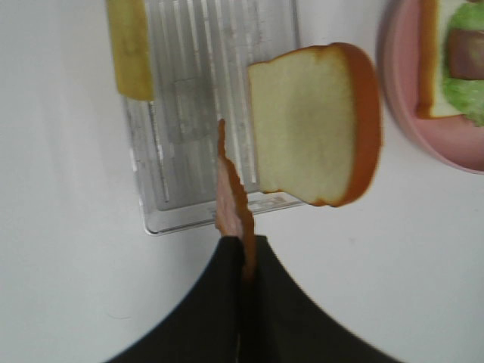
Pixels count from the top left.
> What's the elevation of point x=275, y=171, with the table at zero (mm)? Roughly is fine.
Approx. 44 mm.
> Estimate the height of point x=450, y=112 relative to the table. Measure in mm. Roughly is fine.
Approx. 26 mm.
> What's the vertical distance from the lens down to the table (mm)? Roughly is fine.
Approx. 320 mm.
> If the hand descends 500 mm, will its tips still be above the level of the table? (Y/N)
N.
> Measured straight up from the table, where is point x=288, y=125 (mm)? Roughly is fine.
Approx. 70 mm.
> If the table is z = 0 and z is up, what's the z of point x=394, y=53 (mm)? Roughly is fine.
Approx. 27 mm.
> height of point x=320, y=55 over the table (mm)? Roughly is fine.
Approx. 113 mm.
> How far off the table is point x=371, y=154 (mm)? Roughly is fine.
Approx. 134 mm.
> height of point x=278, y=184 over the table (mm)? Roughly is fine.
Approx. 48 mm.
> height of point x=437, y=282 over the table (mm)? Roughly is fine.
Approx. 0 mm.
